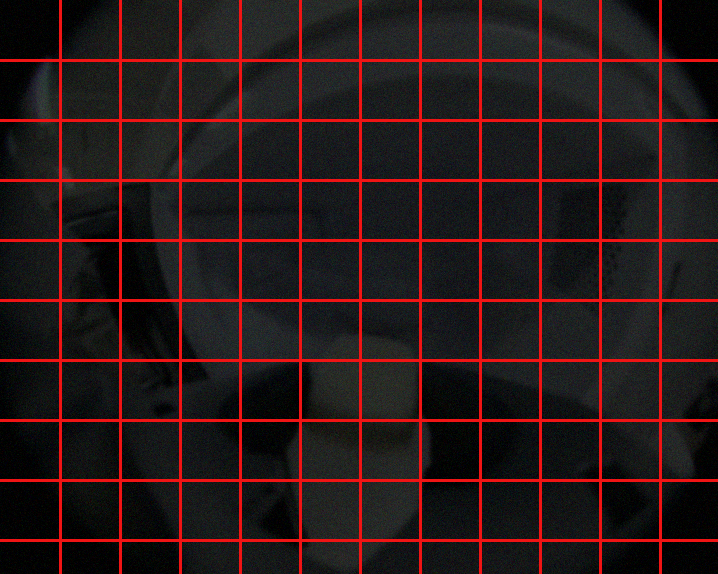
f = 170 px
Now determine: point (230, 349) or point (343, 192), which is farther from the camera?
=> point (343, 192)
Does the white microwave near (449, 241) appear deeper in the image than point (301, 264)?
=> No
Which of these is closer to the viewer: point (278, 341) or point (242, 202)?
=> point (242, 202)
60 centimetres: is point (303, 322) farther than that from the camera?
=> No
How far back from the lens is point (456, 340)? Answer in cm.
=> 19.8
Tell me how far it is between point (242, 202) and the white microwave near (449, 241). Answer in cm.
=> 30.1
